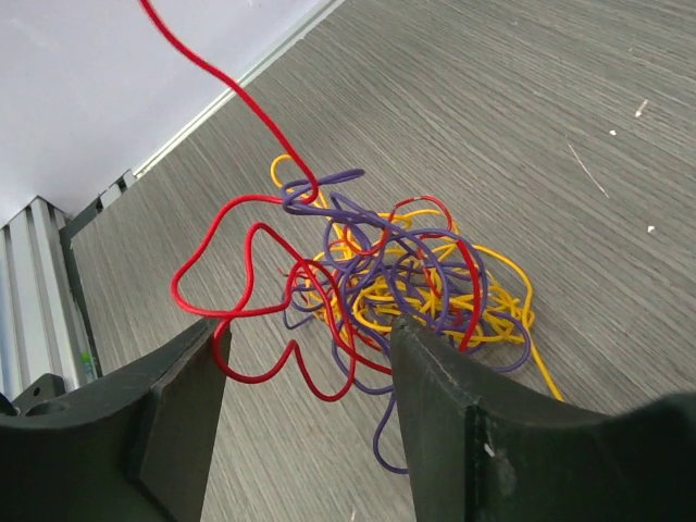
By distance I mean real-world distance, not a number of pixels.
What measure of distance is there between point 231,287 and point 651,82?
252 millimetres

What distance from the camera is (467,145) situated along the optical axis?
269 millimetres

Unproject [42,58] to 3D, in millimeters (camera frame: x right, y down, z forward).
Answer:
(-254, -169, 374)

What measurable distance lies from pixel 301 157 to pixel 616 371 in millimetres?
220

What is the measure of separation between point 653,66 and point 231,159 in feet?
0.863

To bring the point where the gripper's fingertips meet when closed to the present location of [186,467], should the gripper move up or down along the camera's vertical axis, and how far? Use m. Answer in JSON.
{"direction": "down", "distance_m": 0.025}

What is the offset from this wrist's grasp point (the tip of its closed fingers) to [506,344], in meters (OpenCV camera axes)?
(0.083, 0.017, 0.063)

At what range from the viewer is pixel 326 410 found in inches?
9.05

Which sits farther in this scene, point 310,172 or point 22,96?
point 22,96

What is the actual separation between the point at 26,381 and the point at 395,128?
317 mm

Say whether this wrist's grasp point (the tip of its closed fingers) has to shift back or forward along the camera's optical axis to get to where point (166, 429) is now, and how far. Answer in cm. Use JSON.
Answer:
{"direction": "back", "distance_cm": 6.3}

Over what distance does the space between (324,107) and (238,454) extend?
0.232 m

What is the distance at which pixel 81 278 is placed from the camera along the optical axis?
1.175 ft

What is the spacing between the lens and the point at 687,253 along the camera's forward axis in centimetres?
20.1

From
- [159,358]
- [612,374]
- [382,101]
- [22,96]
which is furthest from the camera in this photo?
[22,96]

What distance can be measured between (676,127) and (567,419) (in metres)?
0.218

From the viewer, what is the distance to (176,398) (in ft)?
0.301

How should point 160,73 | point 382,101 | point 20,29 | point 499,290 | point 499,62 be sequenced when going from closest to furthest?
point 499,290, point 499,62, point 382,101, point 20,29, point 160,73

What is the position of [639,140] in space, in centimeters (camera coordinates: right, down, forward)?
(13.8, -5.7, 23.1)

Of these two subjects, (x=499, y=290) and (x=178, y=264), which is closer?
(x=499, y=290)

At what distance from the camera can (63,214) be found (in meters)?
0.459

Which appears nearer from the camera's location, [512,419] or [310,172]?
[512,419]

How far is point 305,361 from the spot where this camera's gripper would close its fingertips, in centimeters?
10.4

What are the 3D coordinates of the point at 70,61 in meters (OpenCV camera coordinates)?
(-0.238, -0.171, 0.386)

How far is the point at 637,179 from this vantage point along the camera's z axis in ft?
0.732

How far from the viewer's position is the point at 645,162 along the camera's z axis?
0.225 m

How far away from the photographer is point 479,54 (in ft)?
0.976
